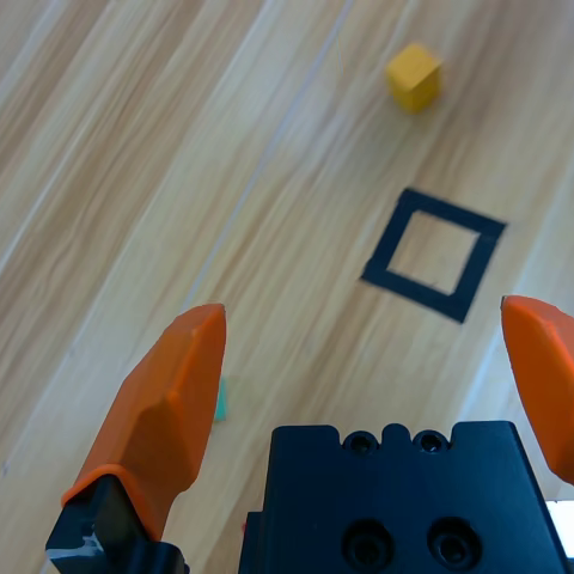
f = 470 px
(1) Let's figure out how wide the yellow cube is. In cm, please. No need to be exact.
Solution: About 5 cm, judging by the image.
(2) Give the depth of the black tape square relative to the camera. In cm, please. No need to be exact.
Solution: Estimated at 45 cm.
